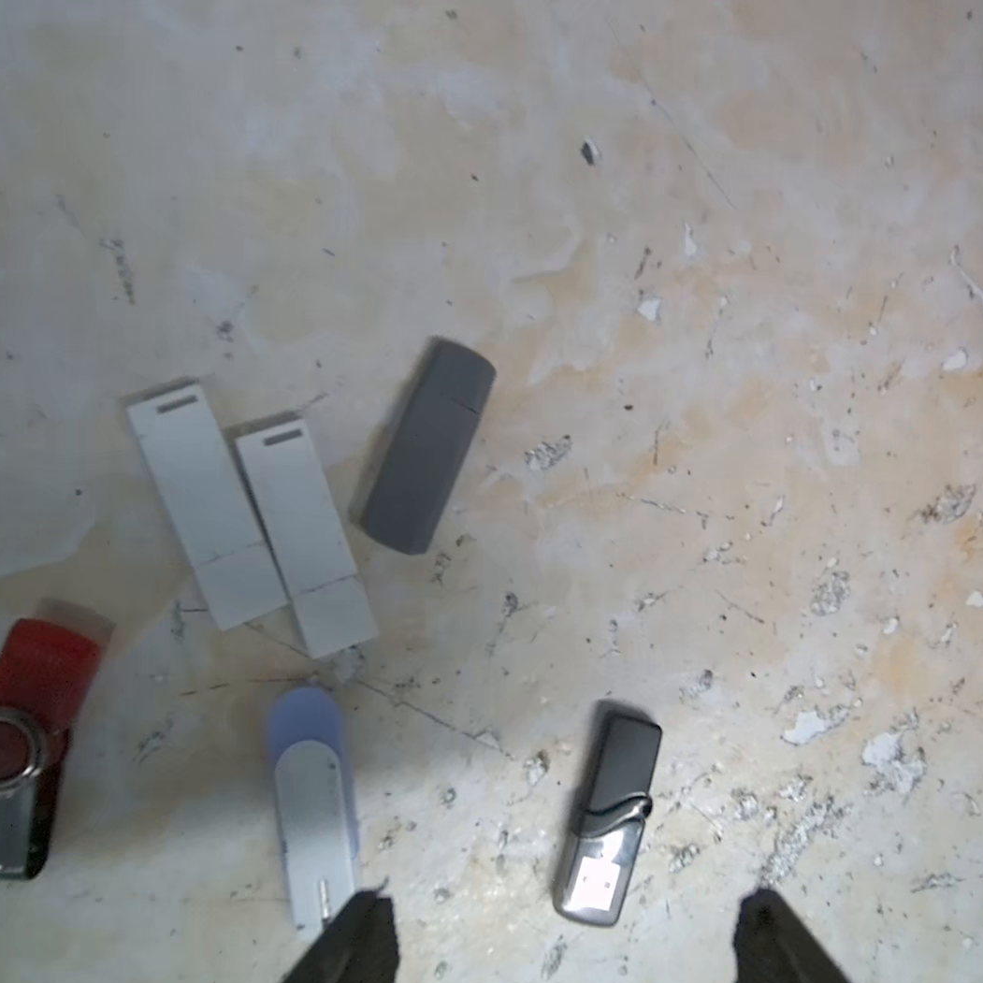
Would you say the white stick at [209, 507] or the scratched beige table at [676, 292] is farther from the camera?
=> the scratched beige table
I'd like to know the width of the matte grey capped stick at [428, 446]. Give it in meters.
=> ~0.019 meters
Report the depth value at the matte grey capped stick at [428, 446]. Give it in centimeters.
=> ~16.8 centimeters
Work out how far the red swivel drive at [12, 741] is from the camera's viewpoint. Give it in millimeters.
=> ~142 millimeters
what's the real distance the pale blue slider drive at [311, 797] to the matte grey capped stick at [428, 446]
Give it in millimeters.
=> ~88 millimeters
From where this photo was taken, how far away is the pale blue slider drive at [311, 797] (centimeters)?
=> ~15.6 centimeters
